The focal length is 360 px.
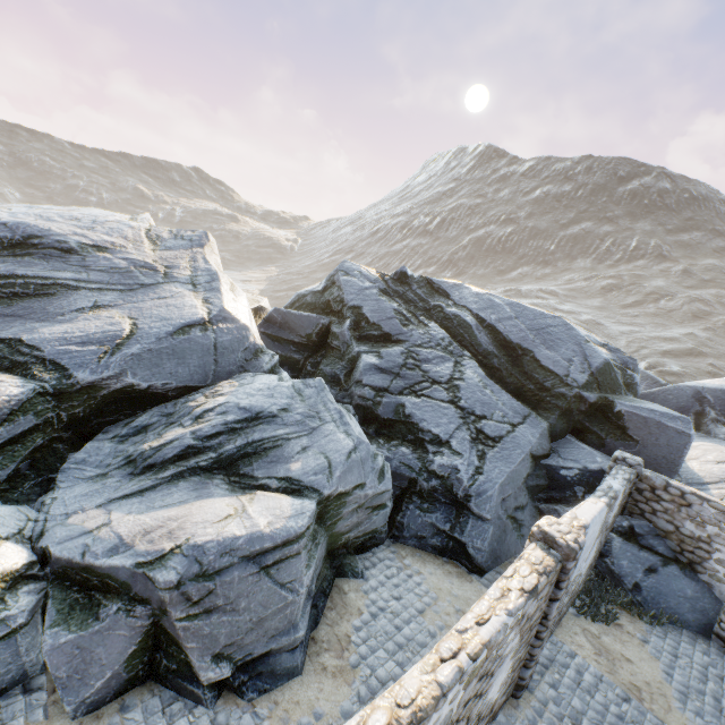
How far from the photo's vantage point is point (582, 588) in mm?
9250

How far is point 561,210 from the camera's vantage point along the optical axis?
77.7 m

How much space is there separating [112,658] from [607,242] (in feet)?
280

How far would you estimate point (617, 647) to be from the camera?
802 cm

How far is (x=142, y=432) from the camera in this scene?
8742mm

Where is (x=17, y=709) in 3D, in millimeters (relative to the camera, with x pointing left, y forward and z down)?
(4854, 5102, 4886)

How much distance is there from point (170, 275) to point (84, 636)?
33.6ft

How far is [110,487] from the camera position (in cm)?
729

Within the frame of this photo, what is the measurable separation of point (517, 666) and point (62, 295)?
547 inches

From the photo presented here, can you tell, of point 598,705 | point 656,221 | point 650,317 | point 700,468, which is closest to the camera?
point 598,705

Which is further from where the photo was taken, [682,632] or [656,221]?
[656,221]

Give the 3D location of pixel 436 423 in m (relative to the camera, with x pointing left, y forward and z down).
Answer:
(-2.20, 10.73, 1.79)

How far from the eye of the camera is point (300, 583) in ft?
20.8

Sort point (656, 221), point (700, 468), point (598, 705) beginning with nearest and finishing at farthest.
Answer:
point (598, 705) < point (700, 468) < point (656, 221)

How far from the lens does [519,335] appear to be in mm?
14219

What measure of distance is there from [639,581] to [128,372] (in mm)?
13963

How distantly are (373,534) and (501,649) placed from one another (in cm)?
481

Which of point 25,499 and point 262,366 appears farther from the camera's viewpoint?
point 262,366

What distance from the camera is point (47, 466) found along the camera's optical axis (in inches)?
322

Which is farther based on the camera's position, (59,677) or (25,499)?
(25,499)

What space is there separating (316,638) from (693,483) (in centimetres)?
1266

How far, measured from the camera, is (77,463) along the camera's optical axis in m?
7.90

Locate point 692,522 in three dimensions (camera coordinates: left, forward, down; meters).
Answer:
(-8.63, 9.47, 4.19)
